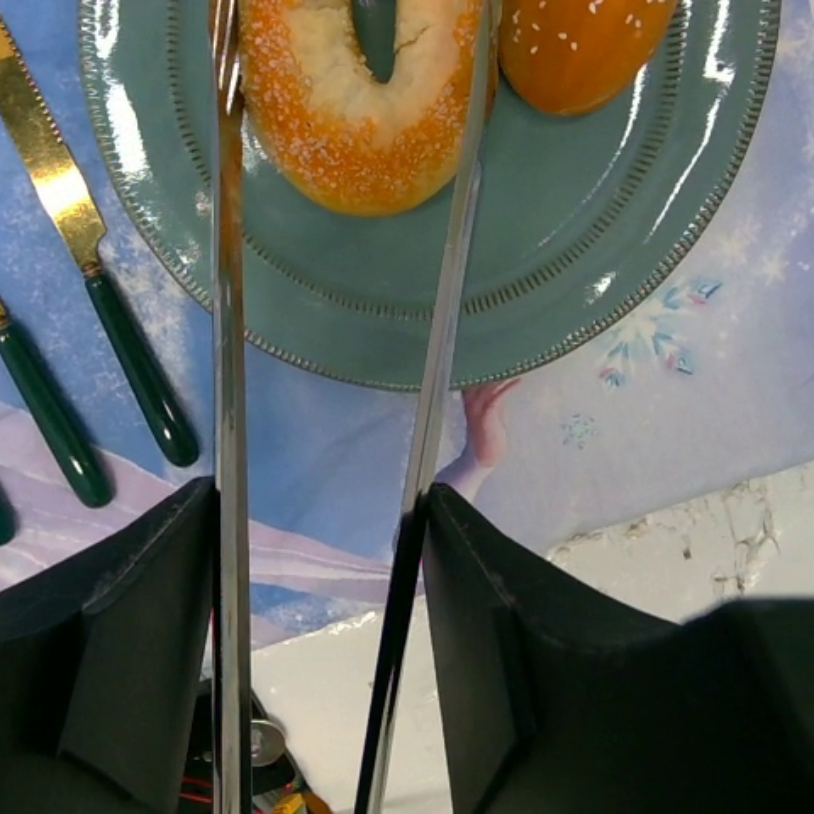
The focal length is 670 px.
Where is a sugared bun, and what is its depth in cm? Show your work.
Position in the image: (363, 144)
Endpoints: (248, 107), (465, 107)
Apparent size = 465 - 248 = 217 px
True size: about 6.0 cm
Distance from the camera = focal length * true size / apparent size = 670 * 6.0 / 217 = 18.5 cm
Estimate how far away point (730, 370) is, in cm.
26.6
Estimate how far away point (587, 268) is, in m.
0.24
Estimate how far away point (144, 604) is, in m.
0.10
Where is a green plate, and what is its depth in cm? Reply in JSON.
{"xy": [601, 199], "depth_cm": 23.3}
